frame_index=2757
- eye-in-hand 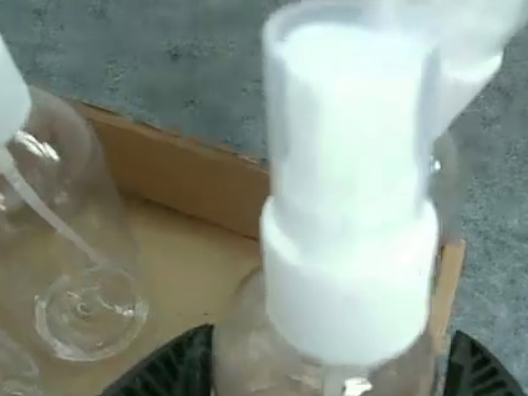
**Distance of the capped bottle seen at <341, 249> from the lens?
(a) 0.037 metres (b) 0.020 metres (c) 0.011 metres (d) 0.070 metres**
d

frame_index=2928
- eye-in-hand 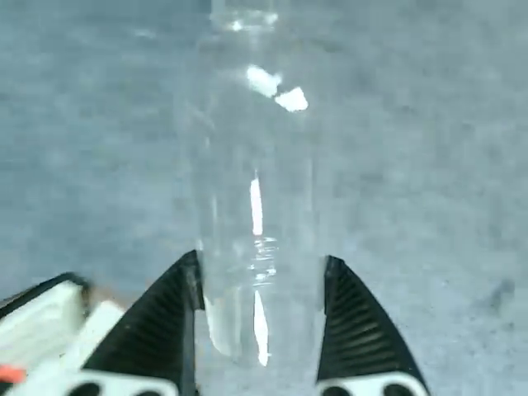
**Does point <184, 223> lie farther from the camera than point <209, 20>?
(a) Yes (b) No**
a

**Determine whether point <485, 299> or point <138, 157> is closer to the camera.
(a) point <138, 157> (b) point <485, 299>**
a

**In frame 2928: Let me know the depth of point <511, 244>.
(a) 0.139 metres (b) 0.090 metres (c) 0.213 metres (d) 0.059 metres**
c

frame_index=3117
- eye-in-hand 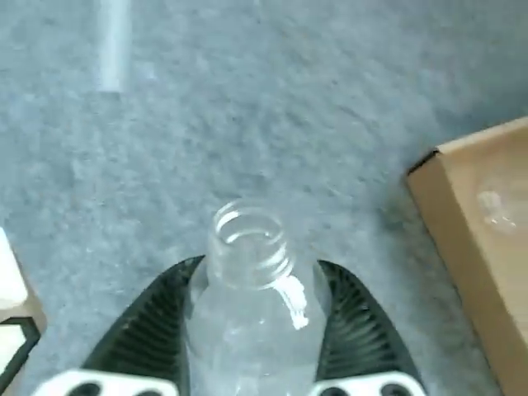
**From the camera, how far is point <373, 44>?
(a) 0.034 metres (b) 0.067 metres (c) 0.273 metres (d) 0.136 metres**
c

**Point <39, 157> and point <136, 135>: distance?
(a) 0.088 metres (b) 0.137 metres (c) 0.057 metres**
c

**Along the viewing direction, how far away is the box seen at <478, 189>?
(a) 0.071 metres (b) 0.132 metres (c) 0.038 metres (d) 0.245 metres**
d

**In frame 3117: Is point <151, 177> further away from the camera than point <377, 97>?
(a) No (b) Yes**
a

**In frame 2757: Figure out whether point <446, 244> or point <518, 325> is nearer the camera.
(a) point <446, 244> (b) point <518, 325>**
a

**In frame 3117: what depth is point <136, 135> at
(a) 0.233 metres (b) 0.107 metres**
a

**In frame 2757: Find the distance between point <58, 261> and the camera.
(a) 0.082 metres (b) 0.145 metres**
b

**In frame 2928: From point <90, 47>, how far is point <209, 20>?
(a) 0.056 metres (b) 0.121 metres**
a

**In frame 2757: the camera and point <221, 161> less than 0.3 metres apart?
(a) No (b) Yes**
b

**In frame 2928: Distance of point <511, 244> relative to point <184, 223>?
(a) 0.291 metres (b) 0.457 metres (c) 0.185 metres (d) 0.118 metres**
c

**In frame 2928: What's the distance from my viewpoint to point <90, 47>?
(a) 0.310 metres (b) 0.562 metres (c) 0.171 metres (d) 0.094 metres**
c

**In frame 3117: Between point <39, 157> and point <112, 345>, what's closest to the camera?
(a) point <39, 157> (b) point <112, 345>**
b

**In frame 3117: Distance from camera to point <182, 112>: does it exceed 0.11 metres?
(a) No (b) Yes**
b

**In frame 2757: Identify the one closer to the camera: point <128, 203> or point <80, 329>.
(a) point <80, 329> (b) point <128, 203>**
a

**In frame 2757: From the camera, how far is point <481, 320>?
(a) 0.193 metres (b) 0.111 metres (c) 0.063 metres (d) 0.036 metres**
a

